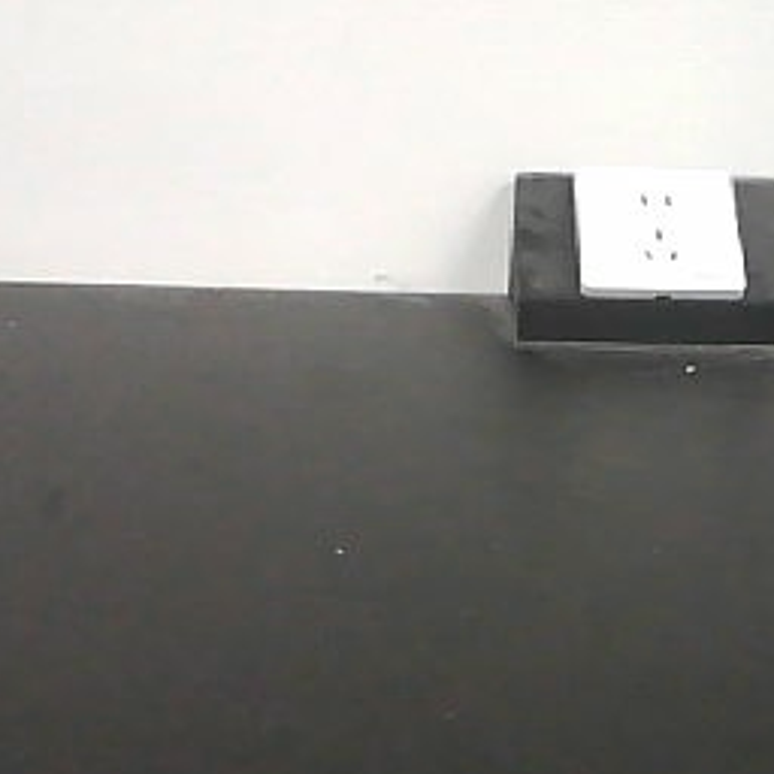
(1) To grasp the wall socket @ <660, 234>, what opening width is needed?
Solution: ~8.5 cm
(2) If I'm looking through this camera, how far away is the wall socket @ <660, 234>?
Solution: ~78.1 cm
